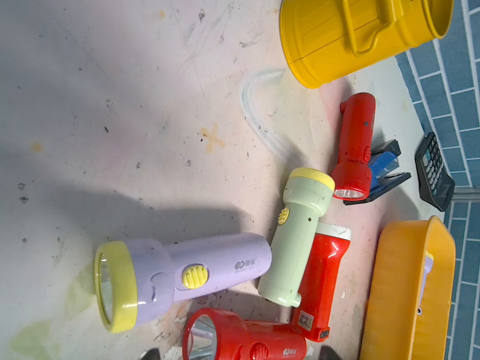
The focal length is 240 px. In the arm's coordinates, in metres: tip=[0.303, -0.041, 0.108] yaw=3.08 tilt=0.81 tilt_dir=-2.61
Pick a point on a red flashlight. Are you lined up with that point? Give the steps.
Red flashlight: at (229, 344)
Going straight down, the gripper lands at: (174, 304)
Offset right in the picture ≈ 0.038 m
Offset up in the picture ≈ -0.036 m
Picture right, in the arm's axes = (cos(yaw), sin(yaw)) = (cos(3.08), sin(3.08)) = (-0.998, 0.062)
Picture up, in the arm's axes = (-sin(yaw), cos(yaw)) = (-0.062, -0.998)
Move = offset right × picture right + offset up × picture up = 0.038 × (-0.998, 0.062) + (-0.036) × (-0.062, -0.998) = (-0.036, 0.038) m
New position = tip + move = (0.303, -0.041) + (-0.036, 0.038) = (0.267, -0.003) m
Length of the move = √((-0.036)² + 0.038²) = 0.052 m
Lined up (within 0.02 m)? 0.052 ≥ 0.02, so no
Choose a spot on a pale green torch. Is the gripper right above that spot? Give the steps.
Pale green torch: at (308, 193)
Going straight down, the gripper lands at: (174, 304)
Offset right in the picture ≈ 0.135 m
Offset up in the picture ≈ 0.060 m
Picture right, in the arm's axes = (cos(yaw), sin(yaw)) = (cos(3.08), sin(3.08)) = (-0.998, 0.062)
Picture up, in the arm's axes = (-sin(yaw), cos(yaw)) = (-0.062, -0.998)
Move = offset right × picture right + offset up × picture up = 0.135 × (-0.998, 0.062) + 0.060 × (-0.062, -0.998) = (-0.138, -0.052) m
New position = tip + move = (0.303, -0.041) + (-0.138, -0.052) = (0.165, -0.093) m
Length of the move = √((-0.138)² + (-0.052)²) = 0.147 m
Lined up (within 0.02 m)? 0.147 ≥ 0.02, so no
